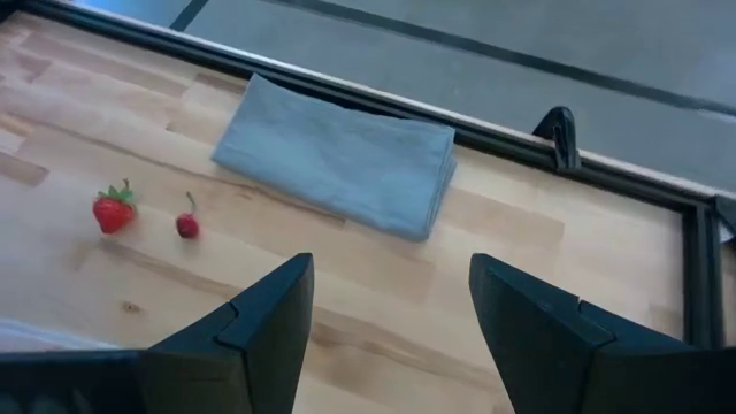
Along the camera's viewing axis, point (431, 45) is 1712 millimeters out.
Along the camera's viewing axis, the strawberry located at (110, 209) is 351 millimeters out.
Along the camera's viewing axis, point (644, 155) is 1467 millimeters out.
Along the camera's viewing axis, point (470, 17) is 1784 millimeters out.
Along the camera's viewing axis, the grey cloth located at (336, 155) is 407 millimeters out.
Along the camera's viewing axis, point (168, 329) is 332 millimeters out.
